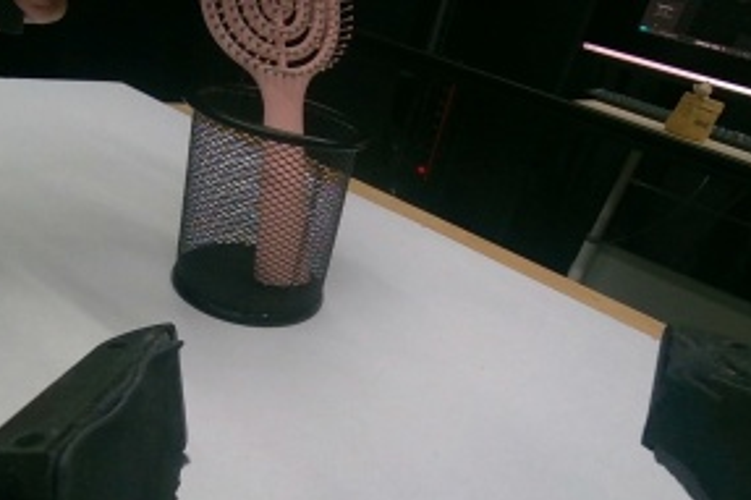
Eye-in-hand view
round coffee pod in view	false
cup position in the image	x=262, y=213
